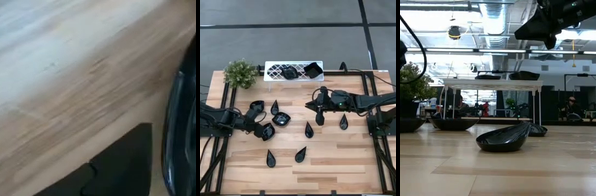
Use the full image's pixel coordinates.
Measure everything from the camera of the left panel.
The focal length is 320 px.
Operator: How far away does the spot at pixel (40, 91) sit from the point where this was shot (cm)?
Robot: 14.8 cm.
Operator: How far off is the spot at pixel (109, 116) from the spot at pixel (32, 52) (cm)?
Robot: 4.5 cm.
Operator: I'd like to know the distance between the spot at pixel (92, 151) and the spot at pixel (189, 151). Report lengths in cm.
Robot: 4.5 cm.
